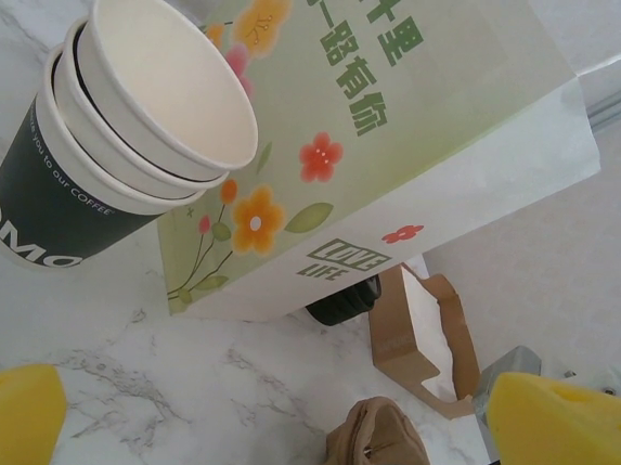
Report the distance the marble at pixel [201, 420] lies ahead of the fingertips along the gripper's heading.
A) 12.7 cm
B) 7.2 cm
A)

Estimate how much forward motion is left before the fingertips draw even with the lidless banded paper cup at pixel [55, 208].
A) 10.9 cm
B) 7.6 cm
A)

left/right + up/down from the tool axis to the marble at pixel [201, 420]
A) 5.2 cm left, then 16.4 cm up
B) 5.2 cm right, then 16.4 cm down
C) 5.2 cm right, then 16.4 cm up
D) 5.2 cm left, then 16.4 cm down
D)

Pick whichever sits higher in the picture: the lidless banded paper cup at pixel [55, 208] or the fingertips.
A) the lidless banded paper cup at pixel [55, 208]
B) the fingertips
A)

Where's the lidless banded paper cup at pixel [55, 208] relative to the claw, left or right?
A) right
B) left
B)

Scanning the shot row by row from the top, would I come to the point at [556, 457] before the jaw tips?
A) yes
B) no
B)

